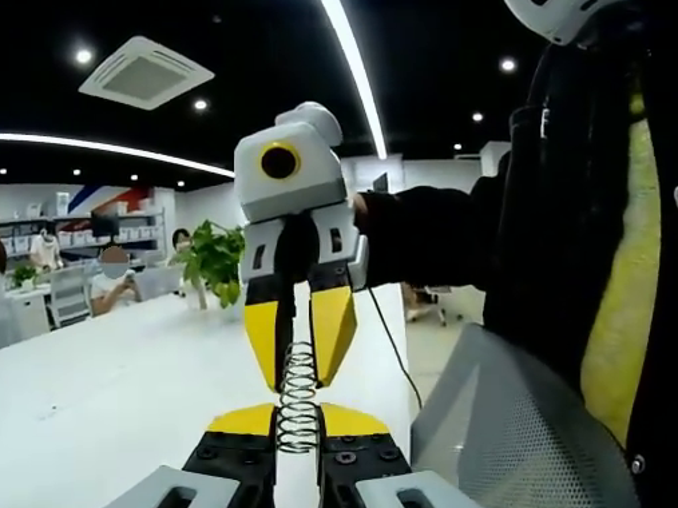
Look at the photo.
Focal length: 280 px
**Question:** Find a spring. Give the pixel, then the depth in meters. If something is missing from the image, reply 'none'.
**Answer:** <298, 385>, 0.11 m

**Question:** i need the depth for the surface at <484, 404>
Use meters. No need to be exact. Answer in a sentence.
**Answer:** In camera coordinates, the surface at <484, 404> has a depth of 0.24 m.

